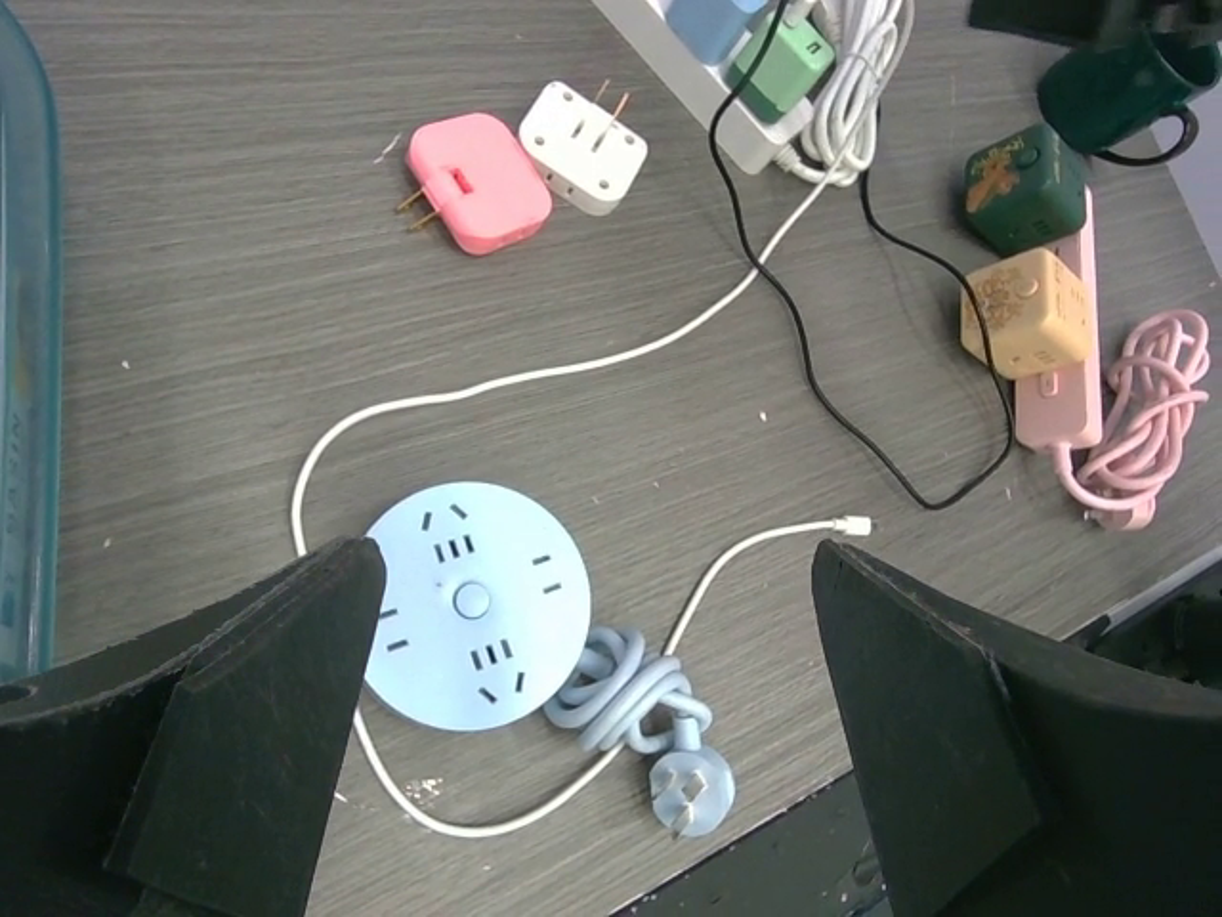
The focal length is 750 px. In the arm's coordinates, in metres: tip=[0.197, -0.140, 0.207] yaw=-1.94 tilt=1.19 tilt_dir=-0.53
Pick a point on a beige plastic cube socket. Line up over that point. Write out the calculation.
Beige plastic cube socket: pixel (1033, 300)
Spot straight below the gripper: (445, 618)
Gap right in the picture ≈ 0.332 m
Gap up in the picture ≈ 0.191 m
Picture right, in the arm's axes = (cos(yaw), sin(yaw)) = (cos(-1.94), sin(-1.94)) = (-0.361, -0.933)
Picture up, in the arm's axes = (-sin(yaw), cos(yaw)) = (0.933, -0.361)
Move = gap right × picture right + gap up × picture up = 0.332 × (-0.361, -0.933) + 0.191 × (0.933, -0.361) = (0.058, -0.379) m
Target = tip + move = (0.197, -0.140) + (0.058, -0.379) = (0.255, -0.519) m
Distance to move = √(0.058² + (-0.379)²) = 0.383 m
Lined up before the move (within 0.02 m)? 0.383 ≥ 0.02, so no
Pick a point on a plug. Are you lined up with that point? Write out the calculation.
Plug: pixel (587, 157)
Spot straight below the gripper: (445, 618)
Gap right in the picture ≈ 0.062 m
Gap up in the picture ≈ 0.241 m
Picture right, in the arm's axes = (cos(yaw), sin(yaw)) = (cos(-1.94), sin(-1.94)) = (-0.361, -0.933)
Picture up, in the arm's axes = (-sin(yaw), cos(yaw)) = (0.933, -0.361)
Move = gap right × picture right + gap up × picture up = 0.062 × (-0.361, -0.933) + 0.241 × (0.933, -0.361) = (0.202, -0.145) m
Target = tip + move = (0.197, -0.140) + (0.202, -0.145) = (0.399, -0.285) m
Distance to move = √(0.202² + (-0.145)²) = 0.249 m
Lined up (within 0.02 m)? 0.249 ≥ 0.02, so no
